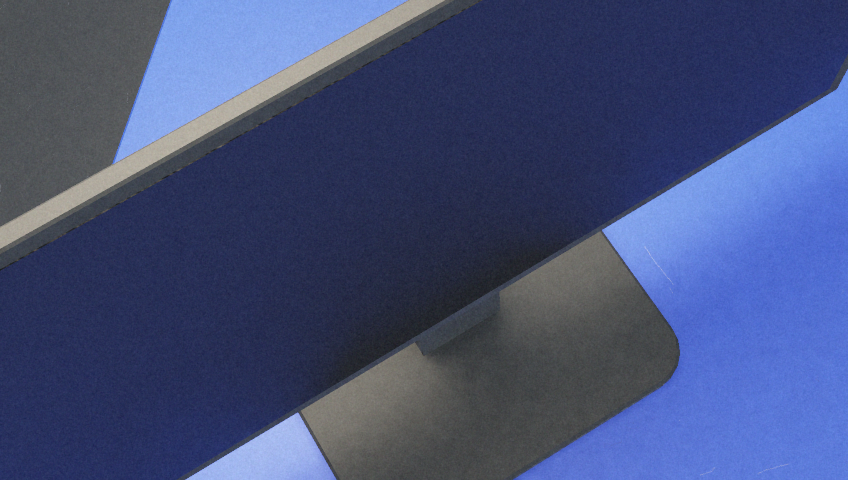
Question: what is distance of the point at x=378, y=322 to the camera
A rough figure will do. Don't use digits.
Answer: Fifty-nine centimetres.

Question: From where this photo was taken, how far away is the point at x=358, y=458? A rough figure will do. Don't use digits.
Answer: Seventy-one centimetres.

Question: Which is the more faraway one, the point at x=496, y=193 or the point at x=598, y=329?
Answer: The point at x=598, y=329.

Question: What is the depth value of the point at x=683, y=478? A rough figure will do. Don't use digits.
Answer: Seventy centimetres.

